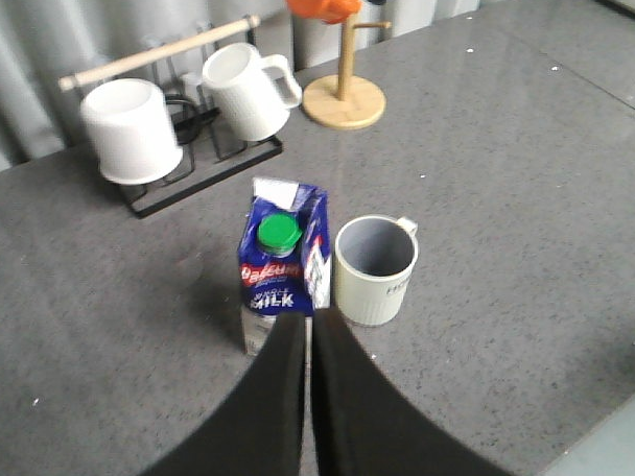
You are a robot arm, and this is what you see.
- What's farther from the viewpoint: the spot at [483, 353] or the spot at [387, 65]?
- the spot at [387, 65]
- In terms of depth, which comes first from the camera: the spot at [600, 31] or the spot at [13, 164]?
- the spot at [13, 164]
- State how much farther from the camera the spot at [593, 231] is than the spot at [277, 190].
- ~200 mm
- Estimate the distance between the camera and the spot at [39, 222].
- ~657 mm
